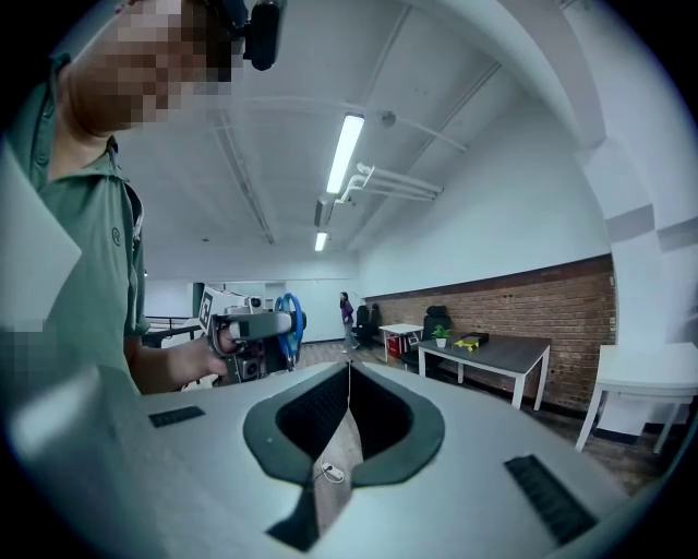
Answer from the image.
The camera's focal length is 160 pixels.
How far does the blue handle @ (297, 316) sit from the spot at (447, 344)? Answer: 1.77m
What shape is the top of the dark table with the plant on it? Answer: The tabletop is rectangular.
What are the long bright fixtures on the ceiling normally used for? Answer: Lighting the room
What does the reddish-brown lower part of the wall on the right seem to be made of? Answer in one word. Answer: Brick
